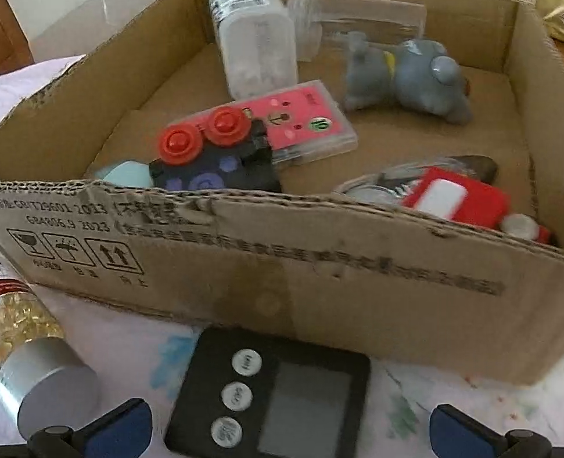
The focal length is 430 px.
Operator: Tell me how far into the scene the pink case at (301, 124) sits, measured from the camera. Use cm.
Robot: 21.2 centimeters
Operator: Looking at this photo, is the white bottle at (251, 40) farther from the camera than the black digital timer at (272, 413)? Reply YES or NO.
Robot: YES
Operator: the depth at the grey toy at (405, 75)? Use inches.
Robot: 8.5 inches
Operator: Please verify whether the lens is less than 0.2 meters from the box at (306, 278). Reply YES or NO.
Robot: YES
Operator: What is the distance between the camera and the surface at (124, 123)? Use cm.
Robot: 25.5 centimeters
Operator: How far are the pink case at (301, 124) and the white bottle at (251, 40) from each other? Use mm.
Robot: 59 millimeters
